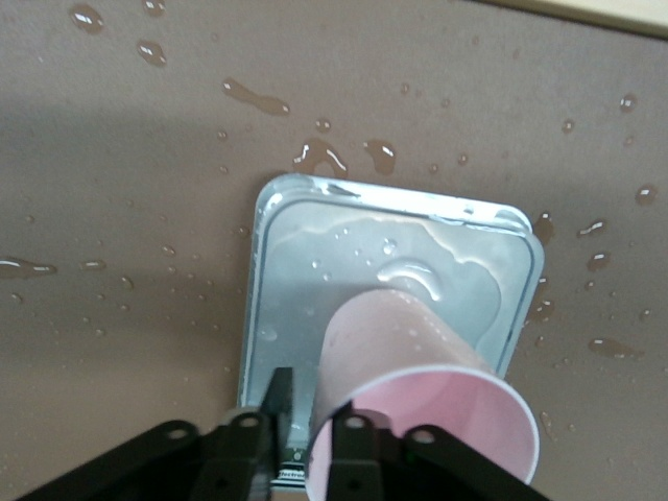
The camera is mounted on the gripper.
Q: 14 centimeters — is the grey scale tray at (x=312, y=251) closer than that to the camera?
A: no
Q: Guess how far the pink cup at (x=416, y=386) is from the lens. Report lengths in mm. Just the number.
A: 207
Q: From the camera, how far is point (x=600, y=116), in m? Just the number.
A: 0.22
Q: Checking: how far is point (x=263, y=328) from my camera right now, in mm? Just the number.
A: 203
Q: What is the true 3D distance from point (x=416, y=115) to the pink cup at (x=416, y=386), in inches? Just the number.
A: 6
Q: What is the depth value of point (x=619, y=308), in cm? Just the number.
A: 26
